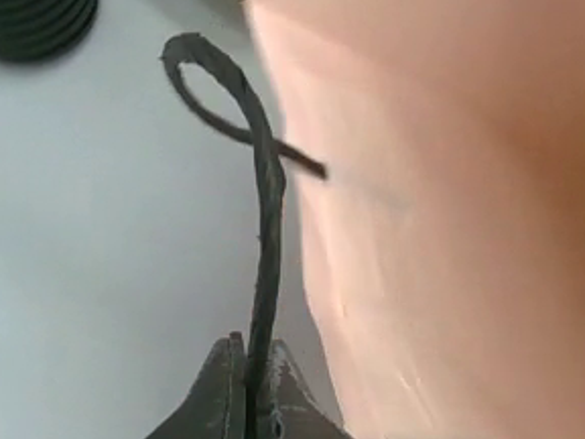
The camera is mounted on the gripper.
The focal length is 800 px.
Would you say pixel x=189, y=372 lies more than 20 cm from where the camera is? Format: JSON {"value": true}
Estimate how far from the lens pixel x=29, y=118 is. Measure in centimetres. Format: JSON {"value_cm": 47.5}
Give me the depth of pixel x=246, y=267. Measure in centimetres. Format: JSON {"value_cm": 44.1}
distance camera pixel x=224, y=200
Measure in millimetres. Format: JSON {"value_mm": 454}
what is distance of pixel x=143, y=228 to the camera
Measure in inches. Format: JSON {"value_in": 17.7}
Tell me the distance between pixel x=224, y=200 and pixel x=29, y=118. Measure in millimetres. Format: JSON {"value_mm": 131}
